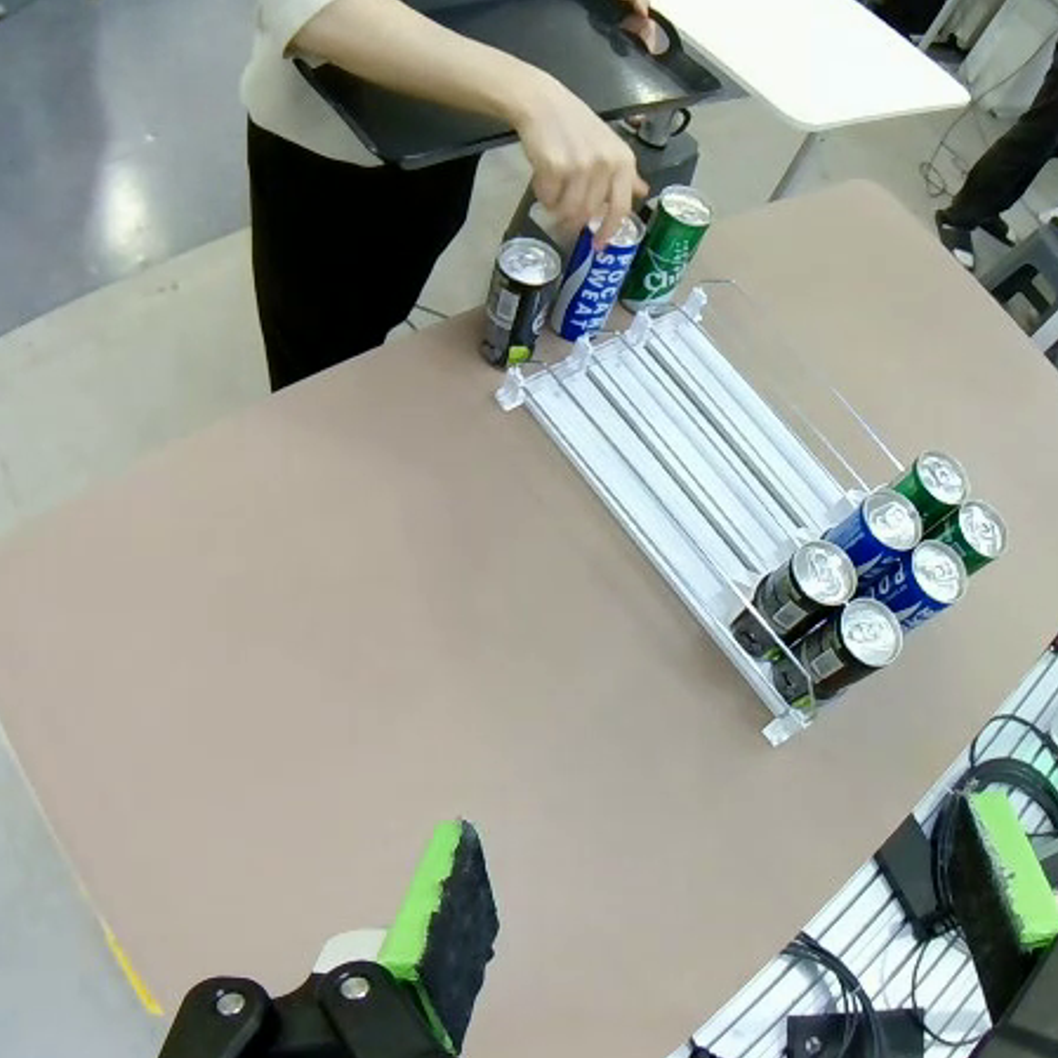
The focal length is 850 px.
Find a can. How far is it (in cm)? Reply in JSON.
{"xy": [526, 272], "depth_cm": 64.8}
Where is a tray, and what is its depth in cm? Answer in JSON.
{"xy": [561, 31], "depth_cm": 78.4}
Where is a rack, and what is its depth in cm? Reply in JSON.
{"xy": [684, 415], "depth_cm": 77.6}
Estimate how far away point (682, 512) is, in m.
0.728
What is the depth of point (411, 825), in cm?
55.0
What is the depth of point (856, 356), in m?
0.903
